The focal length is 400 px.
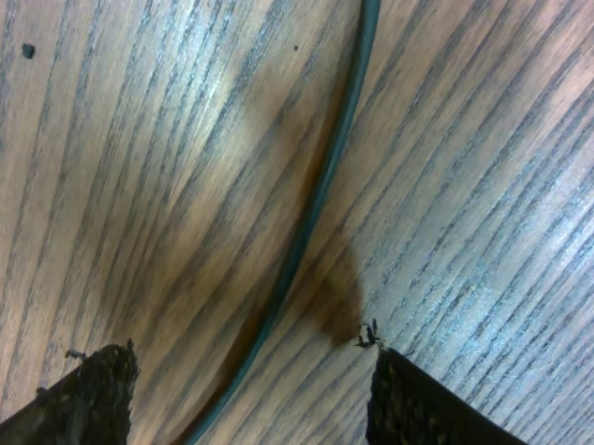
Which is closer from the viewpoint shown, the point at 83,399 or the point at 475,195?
the point at 83,399

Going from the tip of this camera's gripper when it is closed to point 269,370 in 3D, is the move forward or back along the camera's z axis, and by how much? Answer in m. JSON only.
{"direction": "forward", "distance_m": 0.019}

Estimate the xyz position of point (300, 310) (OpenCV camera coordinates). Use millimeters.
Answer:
(1, 24, 108)

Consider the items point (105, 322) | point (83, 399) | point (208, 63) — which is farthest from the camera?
point (105, 322)

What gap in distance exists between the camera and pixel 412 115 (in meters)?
0.09

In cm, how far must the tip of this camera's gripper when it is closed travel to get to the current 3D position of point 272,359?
1.8

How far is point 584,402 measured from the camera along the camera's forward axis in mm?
114

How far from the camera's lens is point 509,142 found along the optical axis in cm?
9.4

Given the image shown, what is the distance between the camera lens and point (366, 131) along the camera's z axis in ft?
0.31

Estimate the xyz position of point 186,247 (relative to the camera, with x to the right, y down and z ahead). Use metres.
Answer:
(-0.029, 0.007, 0.103)

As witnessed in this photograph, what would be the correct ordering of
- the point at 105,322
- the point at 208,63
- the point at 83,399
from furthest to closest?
the point at 105,322 > the point at 208,63 > the point at 83,399

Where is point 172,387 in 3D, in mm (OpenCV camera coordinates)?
(-37, 49, 116)

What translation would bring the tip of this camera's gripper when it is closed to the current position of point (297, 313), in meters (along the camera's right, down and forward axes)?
(0.010, -0.010, 0.013)

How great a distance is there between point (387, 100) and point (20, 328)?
4.69 inches

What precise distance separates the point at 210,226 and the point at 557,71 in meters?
0.08

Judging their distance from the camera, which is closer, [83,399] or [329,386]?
[83,399]

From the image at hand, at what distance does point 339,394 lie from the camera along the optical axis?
115mm

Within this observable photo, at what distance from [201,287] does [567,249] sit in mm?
91

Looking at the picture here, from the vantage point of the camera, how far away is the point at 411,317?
0.353 feet

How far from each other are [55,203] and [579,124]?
126mm

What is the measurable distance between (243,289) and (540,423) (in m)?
0.09

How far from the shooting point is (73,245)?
103 mm

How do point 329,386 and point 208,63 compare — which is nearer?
point 208,63

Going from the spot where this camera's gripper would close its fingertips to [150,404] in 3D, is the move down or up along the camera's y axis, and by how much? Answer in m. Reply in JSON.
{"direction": "down", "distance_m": 0.021}

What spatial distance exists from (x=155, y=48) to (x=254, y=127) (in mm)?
29

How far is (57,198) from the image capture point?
9.9 cm

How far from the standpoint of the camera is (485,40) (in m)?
0.09
